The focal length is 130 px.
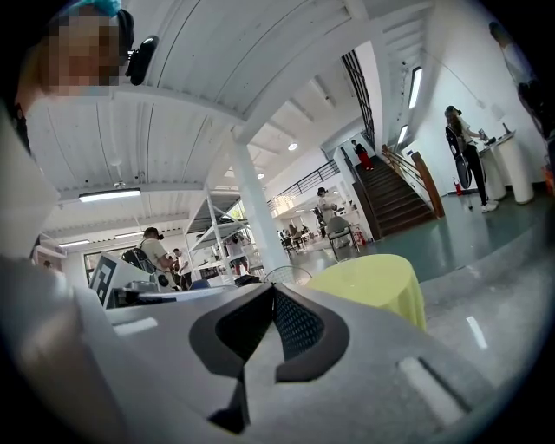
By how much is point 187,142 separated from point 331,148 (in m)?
7.419

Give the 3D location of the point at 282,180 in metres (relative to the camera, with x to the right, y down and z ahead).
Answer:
(0.399, -2.443, 8.219)

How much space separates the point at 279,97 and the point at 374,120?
2.993 metres

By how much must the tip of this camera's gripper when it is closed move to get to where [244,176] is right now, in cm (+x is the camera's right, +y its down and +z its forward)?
(-41.0, -60.9, 154.2)

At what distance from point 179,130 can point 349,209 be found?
11.511 ft

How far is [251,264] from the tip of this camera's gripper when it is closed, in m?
2.632

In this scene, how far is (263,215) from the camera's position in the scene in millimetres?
1623

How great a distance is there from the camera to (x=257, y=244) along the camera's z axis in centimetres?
161.3

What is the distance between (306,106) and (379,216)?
5.815m

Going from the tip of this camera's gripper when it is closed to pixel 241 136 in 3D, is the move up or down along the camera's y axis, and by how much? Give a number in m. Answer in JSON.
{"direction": "up", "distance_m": 1.261}

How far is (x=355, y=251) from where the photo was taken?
7.549ft

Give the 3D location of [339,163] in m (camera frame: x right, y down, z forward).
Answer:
(1.419, -1.241, 2.646)

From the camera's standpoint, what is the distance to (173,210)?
11.006ft

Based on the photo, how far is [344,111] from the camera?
4997mm

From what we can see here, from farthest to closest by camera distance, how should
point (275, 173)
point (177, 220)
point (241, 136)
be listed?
1. point (275, 173)
2. point (177, 220)
3. point (241, 136)

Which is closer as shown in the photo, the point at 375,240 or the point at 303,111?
the point at 375,240

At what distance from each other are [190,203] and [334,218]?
3.774m

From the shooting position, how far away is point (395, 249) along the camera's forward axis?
1.534 meters

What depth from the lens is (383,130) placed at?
2492 mm

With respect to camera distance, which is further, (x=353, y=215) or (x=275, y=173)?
(x=275, y=173)

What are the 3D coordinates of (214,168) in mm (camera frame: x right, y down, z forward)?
(-1191, -976, 2328)

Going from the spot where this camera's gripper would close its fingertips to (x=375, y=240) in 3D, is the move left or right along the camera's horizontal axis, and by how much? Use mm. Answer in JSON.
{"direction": "right", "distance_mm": 2025}

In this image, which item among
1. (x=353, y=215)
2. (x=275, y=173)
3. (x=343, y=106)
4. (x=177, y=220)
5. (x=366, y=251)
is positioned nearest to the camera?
(x=366, y=251)

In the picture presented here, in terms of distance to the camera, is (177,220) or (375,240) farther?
(177,220)

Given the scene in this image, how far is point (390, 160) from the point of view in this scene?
324.3 centimetres

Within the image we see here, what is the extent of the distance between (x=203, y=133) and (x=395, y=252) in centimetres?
328.0

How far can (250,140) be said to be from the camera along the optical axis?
1.823 m
